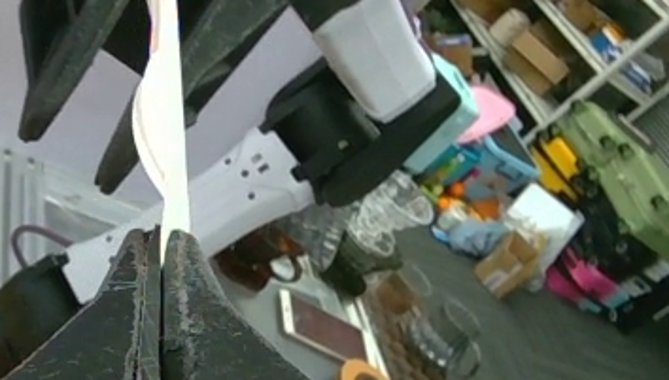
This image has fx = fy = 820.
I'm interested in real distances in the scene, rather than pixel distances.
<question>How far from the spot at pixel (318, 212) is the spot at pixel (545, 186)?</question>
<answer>369.4 cm</answer>
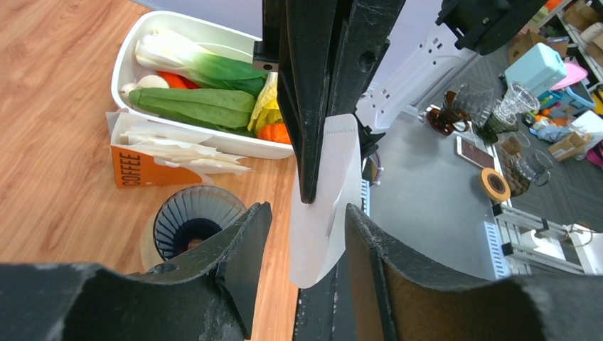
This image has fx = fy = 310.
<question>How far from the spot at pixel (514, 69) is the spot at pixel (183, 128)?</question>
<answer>372.1 cm</answer>
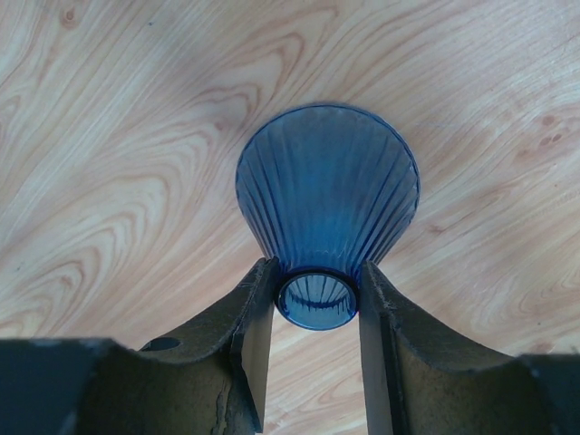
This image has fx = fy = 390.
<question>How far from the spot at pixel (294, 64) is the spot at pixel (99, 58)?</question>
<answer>8.7 cm</answer>
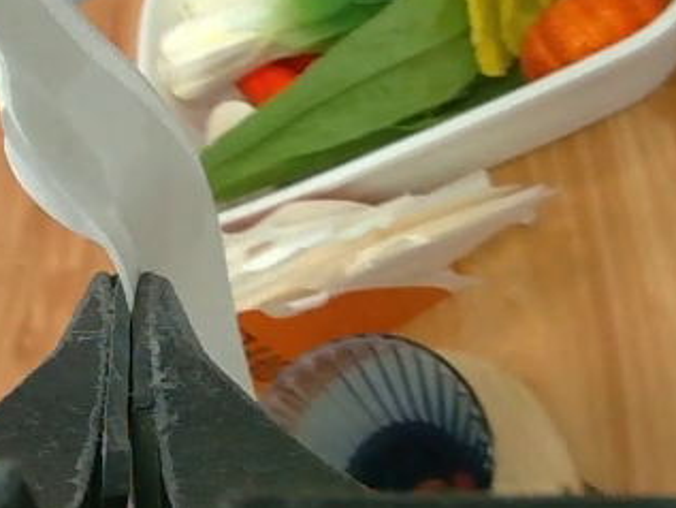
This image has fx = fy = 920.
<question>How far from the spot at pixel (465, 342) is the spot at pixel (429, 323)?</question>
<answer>2.5 cm</answer>
